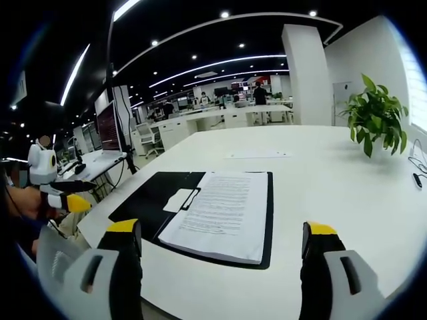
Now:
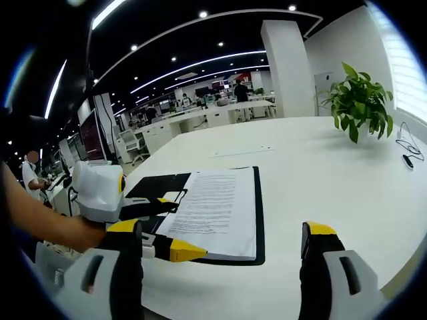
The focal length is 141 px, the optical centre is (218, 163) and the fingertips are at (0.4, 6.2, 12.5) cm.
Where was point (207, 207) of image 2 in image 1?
[219, 208]
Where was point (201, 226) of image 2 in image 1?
[212, 226]
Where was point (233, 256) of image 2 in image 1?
[240, 258]
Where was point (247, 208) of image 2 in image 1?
[259, 212]
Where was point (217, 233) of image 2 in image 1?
[227, 234]
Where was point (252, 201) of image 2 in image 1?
[264, 206]
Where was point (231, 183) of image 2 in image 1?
[245, 186]
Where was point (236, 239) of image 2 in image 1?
[245, 242]
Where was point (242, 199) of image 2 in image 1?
[254, 203]
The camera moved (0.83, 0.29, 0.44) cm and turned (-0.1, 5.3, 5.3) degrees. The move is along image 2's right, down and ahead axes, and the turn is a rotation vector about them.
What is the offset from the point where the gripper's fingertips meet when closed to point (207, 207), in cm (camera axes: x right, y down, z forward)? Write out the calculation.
Same point in image 1: (219, 208)
Lens distortion: small
With the camera's turn undone = (219, 208) rotated by (0.1, -5.3, -5.3) degrees = (210, 208)
Parallax in x = 210 - 207 = 3 px, too small to triangulate
Estimated depth: about 31.8 cm
Right of the camera: about -2.6 cm
Down from the camera: about 10.4 cm
Offset = (right, down, depth) - fingertips = (-2.6, 10.4, 31.8) - (0.4, 6.2, 12.5) = (-3.0, 4.2, 19.3) cm
If I closed now, would that point be between the fingertips? no
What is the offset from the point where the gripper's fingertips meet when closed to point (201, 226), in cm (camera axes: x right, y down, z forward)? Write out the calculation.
Same point in image 1: (212, 226)
Lens distortion: small
With the camera's turn undone = (212, 226) rotated by (0.1, -5.3, -5.3) degrees = (205, 227)
Parallax in x = 205 - 201 = 4 px, too small to triangulate
Estimated depth: about 26.9 cm
Right of the camera: about -3.5 cm
Down from the camera: about 13.0 cm
Offset = (right, down, depth) - fingertips = (-3.5, 13.0, 26.9) - (0.4, 6.2, 12.5) = (-3.9, 6.8, 14.4) cm
If I closed now, would that point be between the fingertips? no
